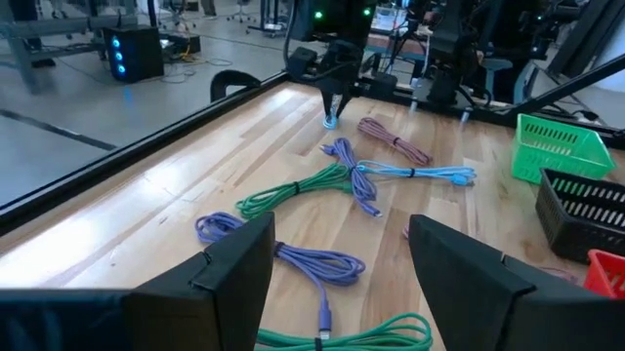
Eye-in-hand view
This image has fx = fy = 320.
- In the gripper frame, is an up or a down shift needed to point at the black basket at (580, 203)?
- Down
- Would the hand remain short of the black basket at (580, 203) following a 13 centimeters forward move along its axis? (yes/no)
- Yes
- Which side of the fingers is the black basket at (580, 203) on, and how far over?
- 32.6 centimeters to the right
